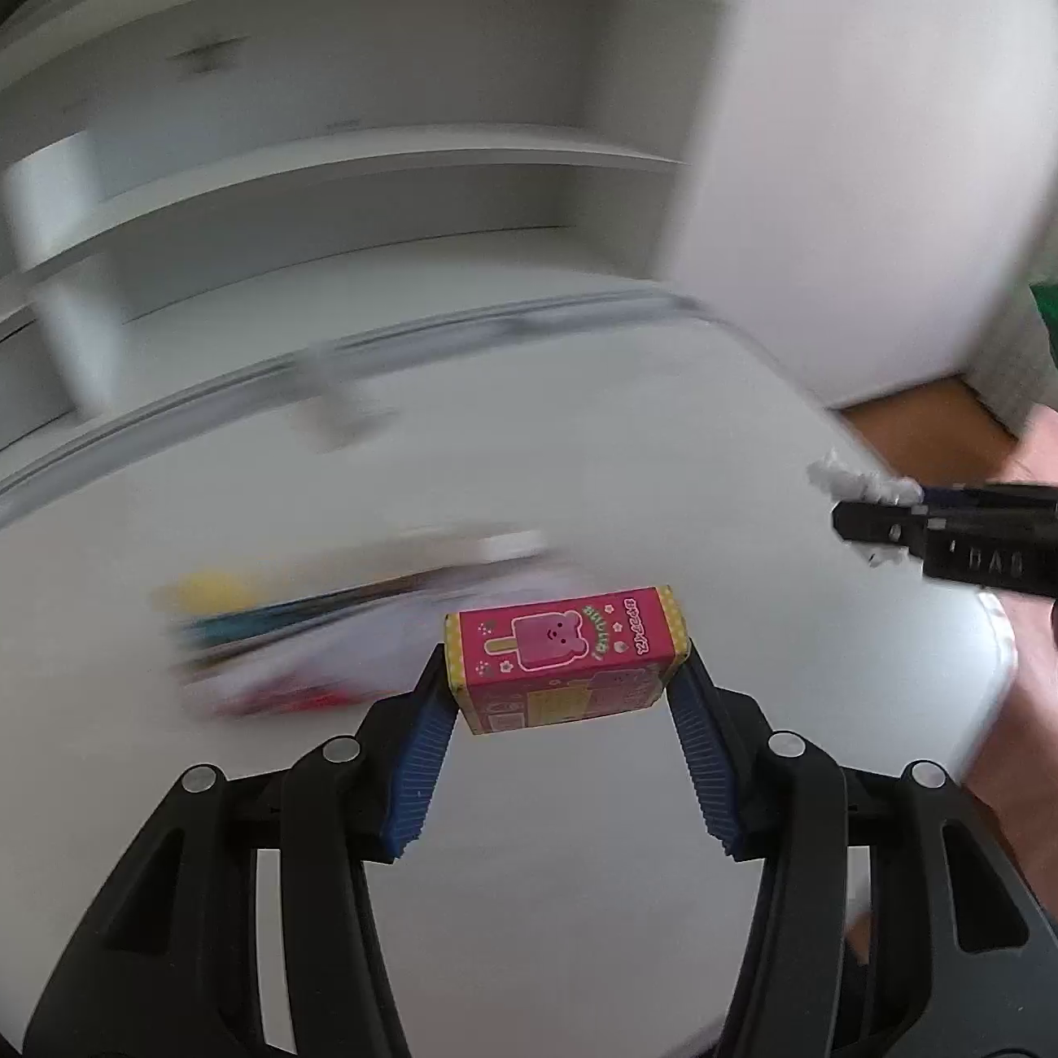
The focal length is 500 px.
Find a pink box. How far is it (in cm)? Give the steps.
Position in the image: (598, 655)
Endpoints: (448, 675), (689, 644)
Apparent size = sqrt((689 - 448)^2 + (675 - 644)^2) = 243 px
True size: about 4.8 cm
Distance = focal length * true size / apparent size = 500 * 4.8 / 243 = 9.9 cm
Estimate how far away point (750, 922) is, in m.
0.139
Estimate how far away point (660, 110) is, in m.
0.321
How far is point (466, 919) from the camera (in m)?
0.132
